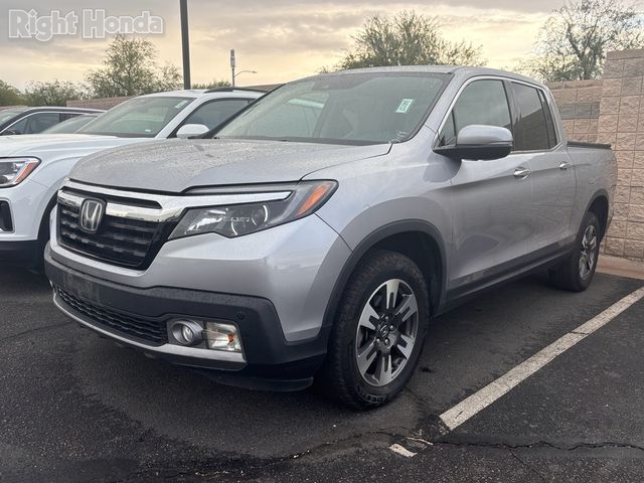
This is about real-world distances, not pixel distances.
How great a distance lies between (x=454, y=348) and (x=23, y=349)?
110 inches

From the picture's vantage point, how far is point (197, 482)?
246cm

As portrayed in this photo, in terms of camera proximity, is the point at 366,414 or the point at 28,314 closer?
the point at 366,414

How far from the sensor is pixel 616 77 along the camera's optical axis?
6.60 meters

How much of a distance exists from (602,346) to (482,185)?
4.96 feet

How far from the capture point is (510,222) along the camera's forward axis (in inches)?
154

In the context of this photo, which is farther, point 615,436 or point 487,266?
point 487,266

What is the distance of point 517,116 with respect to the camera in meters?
4.34

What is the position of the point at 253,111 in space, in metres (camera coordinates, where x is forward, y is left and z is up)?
(4.30, 0.50, 0.94)

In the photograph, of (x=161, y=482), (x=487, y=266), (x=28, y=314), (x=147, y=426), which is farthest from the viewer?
(x=28, y=314)

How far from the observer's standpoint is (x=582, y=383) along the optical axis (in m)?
3.48

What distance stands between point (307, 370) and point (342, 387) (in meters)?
0.27

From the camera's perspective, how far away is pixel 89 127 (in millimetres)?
6238

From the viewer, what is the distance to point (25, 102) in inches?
1620

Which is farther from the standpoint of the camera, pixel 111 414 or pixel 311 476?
pixel 111 414

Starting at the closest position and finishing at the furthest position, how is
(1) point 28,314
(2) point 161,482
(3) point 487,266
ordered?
(2) point 161,482
(3) point 487,266
(1) point 28,314

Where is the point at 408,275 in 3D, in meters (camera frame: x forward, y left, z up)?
(3.06, -0.44, -0.17)

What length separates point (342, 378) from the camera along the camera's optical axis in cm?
281

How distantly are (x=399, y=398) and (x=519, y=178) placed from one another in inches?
67.7

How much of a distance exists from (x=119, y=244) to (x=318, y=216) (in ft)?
3.06

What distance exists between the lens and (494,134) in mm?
3225

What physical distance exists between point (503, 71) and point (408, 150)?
1697 millimetres

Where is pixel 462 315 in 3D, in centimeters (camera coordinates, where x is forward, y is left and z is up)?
(470, -110, -58)
